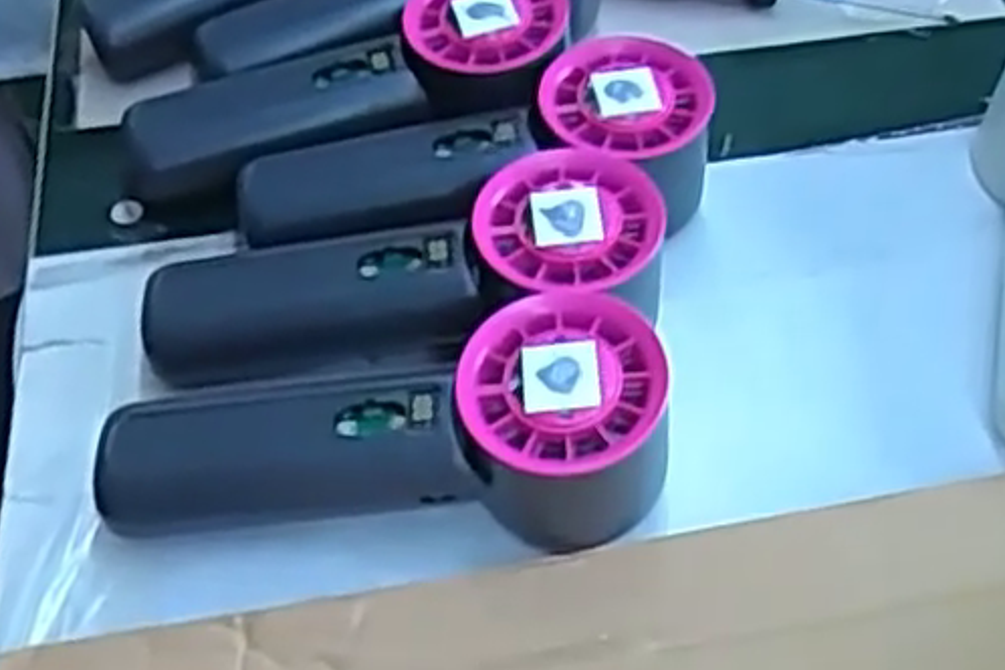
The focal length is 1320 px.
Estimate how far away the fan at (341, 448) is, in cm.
37.0
